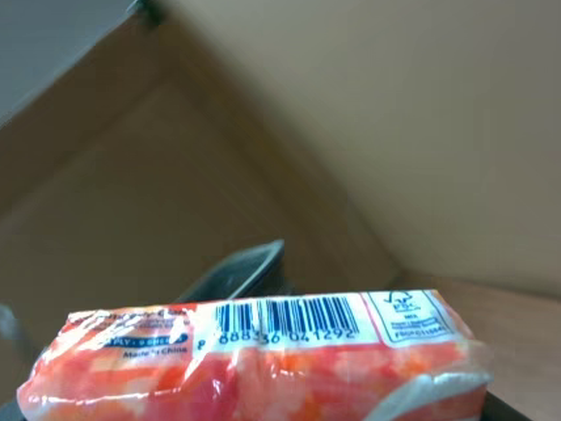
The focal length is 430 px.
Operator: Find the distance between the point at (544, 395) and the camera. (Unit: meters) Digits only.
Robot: 0.449
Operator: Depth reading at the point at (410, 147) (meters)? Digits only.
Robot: 0.595
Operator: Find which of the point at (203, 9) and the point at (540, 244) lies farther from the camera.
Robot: point at (203, 9)
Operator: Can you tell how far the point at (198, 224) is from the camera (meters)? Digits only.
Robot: 0.848
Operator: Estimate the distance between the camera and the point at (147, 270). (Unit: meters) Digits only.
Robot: 0.824
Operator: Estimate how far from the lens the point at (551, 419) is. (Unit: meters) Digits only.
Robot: 0.422
